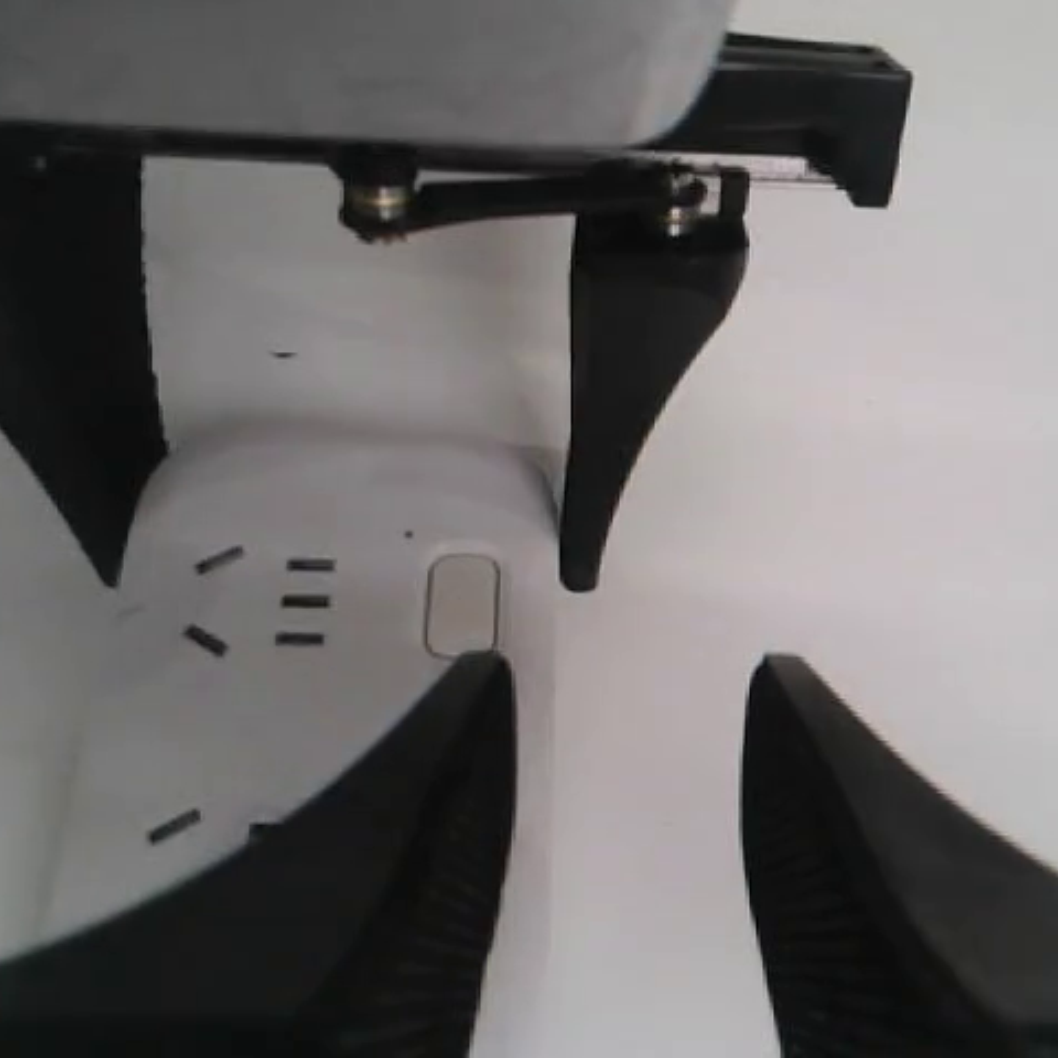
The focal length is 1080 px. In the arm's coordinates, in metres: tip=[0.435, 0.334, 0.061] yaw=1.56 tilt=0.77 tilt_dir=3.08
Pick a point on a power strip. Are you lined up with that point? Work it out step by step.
Power strip: pixel (289, 706)
Where the gripper would land, going straight down: (589, 852)
Offset right in the image ≈ -0.049 m
Offset up in the image ≈ 0.018 m
Image right, in the arm's axes = (cos(yaw), sin(yaw)) = (cos(1.56), sin(1.56)) = (0.011, 1.000)
Image up, in the arm's axes = (-sin(yaw), cos(yaw)) = (-1.000, 0.011)
Move = offset right × image right + offset up × image up = -0.049 × (0.011, 1.000) + 0.018 × (-1.000, 0.011) = (-0.019, -0.049) m
Target = tip + move = (0.435, 0.334) + (-0.019, -0.049) = (0.416, 0.285) m
Distance to move = √((-0.019)² + (-0.049)²) = 0.053 m
Lined up (within 0.02 m)? 0.053 ≥ 0.02, so no
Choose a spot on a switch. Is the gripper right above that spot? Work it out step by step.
Switch: pixel (461, 607)
Where the gripper would land, going straight down: (589, 852)
Offset right in the image ≈ -0.024 m
Offset up in the image ≈ 0.036 m
Image right, in the arm's axes = (cos(yaw), sin(yaw)) = (cos(1.56), sin(1.56)) = (0.011, 1.000)
Image up, in the arm's axes = (-sin(yaw), cos(yaw)) = (-1.000, 0.011)
Move = offset right × image right + offset up × image up = -0.024 × (0.011, 1.000) + 0.036 × (-1.000, 0.011) = (-0.036, -0.024) m
Target = tip + move = (0.435, 0.334) + (-0.036, -0.024) = (0.399, 0.310) m
Distance to move = √((-0.036)² + (-0.024)²) = 0.043 m
Lined up (within 0.02 m)? 0.043 ≥ 0.02, so no
